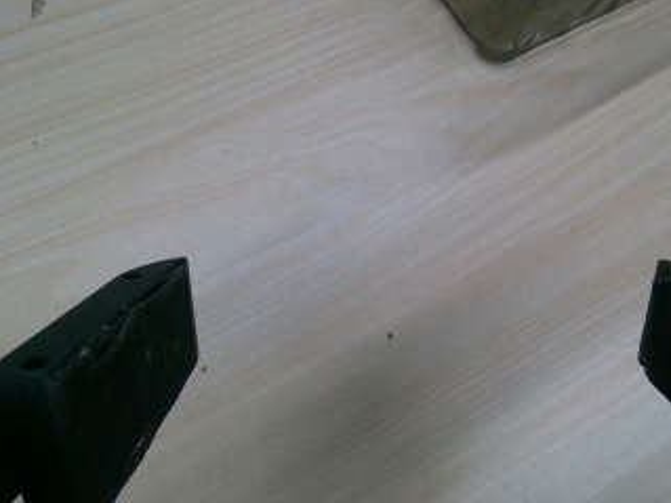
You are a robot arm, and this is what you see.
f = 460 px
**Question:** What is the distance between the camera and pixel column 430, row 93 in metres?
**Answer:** 0.184 m

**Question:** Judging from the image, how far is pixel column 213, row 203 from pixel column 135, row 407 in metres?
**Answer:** 0.107 m

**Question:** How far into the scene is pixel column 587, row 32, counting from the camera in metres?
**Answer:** 0.189 m

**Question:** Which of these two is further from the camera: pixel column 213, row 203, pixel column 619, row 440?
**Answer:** pixel column 213, row 203

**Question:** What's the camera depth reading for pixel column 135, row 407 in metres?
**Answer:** 0.075 m

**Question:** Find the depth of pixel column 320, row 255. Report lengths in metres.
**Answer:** 0.164 m

